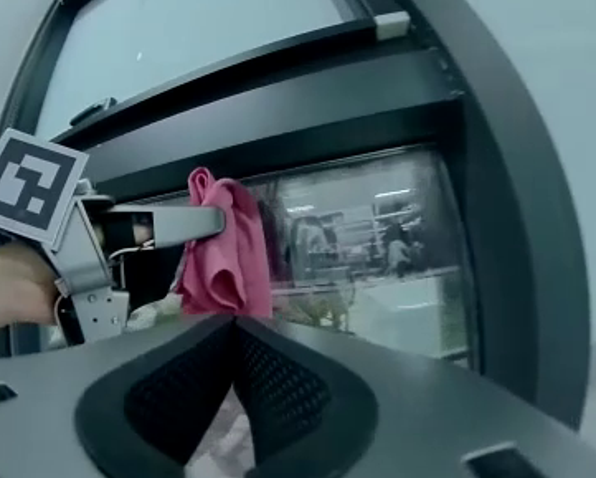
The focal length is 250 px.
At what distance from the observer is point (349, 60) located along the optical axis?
0.686ft

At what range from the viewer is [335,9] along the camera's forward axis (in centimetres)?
29.6

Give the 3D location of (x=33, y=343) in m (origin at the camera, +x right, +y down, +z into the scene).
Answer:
(-0.655, 0.320, 0.418)

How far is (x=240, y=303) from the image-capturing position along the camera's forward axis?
0.224 m

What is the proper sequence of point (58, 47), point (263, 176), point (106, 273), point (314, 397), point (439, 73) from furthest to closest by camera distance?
point (58, 47)
point (263, 176)
point (439, 73)
point (106, 273)
point (314, 397)

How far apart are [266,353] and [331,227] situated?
0.245 metres

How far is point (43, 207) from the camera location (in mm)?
97

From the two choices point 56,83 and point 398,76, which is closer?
point 398,76

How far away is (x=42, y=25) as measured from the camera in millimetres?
333

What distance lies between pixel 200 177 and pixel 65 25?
36.76 inches

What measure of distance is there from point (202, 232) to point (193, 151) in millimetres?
90

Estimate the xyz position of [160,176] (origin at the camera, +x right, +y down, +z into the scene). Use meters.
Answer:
(-0.160, -0.071, 0.256)

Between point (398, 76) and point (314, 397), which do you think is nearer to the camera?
point (314, 397)

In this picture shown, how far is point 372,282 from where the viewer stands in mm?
313

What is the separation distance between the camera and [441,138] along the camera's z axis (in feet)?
0.812

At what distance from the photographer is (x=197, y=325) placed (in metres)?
0.094

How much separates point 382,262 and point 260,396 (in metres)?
0.247
